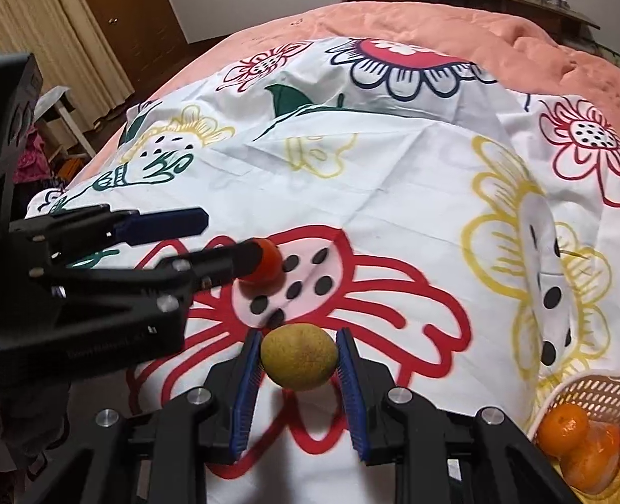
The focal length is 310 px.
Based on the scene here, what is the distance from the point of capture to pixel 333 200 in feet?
0.698

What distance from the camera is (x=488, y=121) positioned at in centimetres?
28.4

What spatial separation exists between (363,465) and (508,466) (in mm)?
76

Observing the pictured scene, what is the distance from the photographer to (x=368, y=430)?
2.58 inches

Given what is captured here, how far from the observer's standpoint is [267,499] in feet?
0.333

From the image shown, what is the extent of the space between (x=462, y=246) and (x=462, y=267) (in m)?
0.013

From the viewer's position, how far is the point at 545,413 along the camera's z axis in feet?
0.459

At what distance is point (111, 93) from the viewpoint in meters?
2.436

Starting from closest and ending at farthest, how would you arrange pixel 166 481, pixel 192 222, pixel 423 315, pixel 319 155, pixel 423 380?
1. pixel 166 481
2. pixel 423 380
3. pixel 423 315
4. pixel 192 222
5. pixel 319 155

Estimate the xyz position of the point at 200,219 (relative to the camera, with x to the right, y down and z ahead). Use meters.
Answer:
(-0.067, -0.020, 0.181)

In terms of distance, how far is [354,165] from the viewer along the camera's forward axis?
0.224 m

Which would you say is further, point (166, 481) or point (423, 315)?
point (423, 315)

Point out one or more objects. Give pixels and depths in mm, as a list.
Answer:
- pear [299, 355]: 102 mm

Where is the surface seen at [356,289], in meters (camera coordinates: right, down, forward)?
(0.026, 0.020, 0.167)

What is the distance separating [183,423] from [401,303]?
0.120 meters

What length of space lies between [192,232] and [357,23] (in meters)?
0.890

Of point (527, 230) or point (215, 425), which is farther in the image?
point (527, 230)

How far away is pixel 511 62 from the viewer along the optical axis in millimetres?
409
